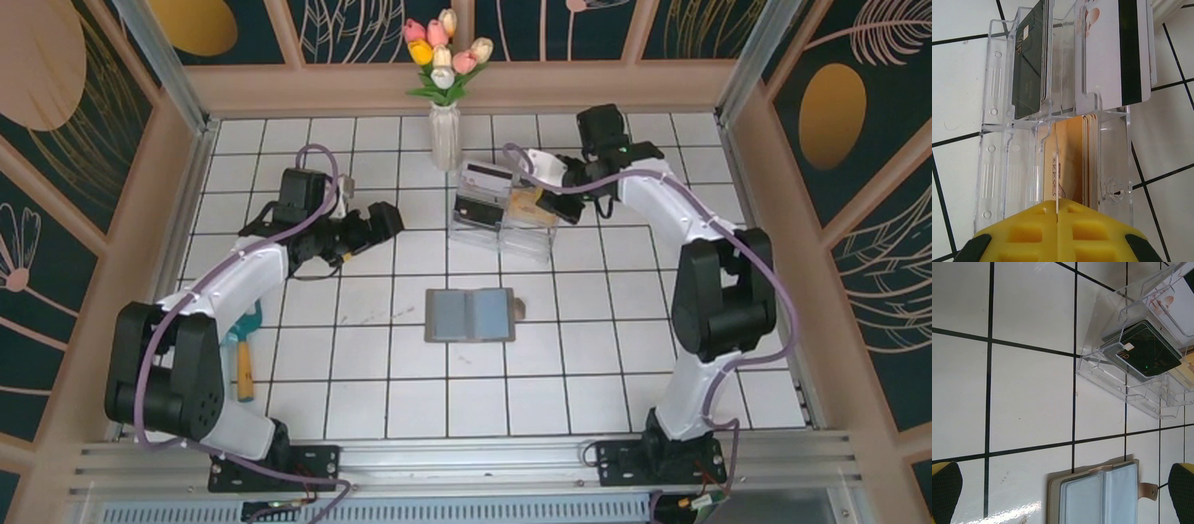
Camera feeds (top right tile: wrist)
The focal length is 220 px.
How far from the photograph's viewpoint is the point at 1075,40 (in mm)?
168

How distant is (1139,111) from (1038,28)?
0.150 metres

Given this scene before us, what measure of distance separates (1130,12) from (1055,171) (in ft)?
0.370

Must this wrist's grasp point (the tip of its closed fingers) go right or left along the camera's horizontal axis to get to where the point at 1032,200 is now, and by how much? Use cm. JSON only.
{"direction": "left", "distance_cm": 2.7}

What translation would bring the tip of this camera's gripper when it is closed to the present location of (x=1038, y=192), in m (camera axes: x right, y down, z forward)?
(-0.022, 0.024, 0.114)

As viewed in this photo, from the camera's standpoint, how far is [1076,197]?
0.415 feet

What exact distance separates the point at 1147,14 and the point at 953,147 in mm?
188

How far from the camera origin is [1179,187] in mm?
251

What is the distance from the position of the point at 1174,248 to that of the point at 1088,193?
0.603 ft

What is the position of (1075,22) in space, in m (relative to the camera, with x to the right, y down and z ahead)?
(0.010, -0.086, 0.172)

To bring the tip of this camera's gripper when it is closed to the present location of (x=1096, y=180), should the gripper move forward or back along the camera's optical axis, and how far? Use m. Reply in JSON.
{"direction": "forward", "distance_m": 0.029}

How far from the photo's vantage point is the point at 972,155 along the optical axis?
0.201 metres

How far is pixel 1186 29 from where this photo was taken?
0.293 meters

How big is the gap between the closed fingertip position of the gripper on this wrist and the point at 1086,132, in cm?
5.2

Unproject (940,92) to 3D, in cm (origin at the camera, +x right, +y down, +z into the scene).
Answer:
(-11.9, -3.7, 20.2)

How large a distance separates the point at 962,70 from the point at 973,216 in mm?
141

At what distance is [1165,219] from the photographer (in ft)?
0.788

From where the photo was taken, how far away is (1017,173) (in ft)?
0.674

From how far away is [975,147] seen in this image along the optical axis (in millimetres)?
202

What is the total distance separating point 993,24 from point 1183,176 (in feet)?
0.894

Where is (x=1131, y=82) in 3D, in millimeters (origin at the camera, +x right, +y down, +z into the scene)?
(40, -29, 130)

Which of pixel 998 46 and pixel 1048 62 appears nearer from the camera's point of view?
pixel 1048 62

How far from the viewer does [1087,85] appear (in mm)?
152

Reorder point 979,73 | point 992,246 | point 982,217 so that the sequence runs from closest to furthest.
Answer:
point 992,246 < point 982,217 < point 979,73

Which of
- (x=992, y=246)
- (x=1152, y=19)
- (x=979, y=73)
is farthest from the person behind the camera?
(x=979, y=73)

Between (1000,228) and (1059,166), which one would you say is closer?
(1000,228)
